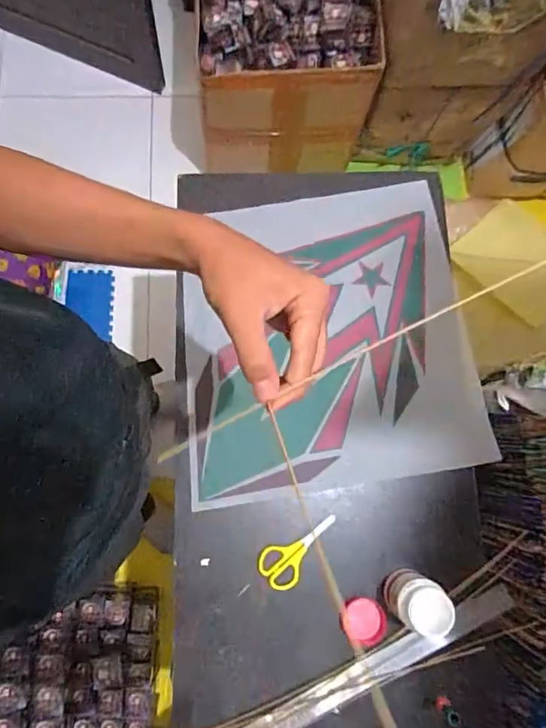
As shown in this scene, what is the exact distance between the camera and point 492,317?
142.1cm

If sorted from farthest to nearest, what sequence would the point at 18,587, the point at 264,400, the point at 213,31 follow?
the point at 213,31, the point at 18,587, the point at 264,400

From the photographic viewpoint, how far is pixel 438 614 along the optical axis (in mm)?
567

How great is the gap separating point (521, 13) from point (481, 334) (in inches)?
30.28

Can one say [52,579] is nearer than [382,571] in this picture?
Yes

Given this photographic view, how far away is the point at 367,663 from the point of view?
61.8 cm

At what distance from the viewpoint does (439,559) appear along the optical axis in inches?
26.33

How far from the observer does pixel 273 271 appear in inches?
13.20

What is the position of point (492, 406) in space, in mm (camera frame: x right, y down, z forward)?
(316, 61, 737)

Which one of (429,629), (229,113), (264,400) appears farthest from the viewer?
(229,113)

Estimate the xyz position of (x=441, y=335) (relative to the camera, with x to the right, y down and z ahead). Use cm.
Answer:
(22.4, -3.9, 67.4)

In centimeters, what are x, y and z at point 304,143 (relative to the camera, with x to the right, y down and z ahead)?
(8.5, -61.7, 135.2)

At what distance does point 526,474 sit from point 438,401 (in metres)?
0.177

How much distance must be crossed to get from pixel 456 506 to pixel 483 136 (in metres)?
1.191

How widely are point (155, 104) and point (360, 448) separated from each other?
4.830 ft

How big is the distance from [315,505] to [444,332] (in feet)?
0.945

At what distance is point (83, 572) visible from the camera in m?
0.424

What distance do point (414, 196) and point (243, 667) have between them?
0.671 meters

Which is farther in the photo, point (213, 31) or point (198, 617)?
point (213, 31)

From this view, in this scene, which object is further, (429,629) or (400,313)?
(400,313)

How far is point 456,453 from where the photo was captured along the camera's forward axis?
673mm

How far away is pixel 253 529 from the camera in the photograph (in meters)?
0.636

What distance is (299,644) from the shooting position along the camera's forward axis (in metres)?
0.610
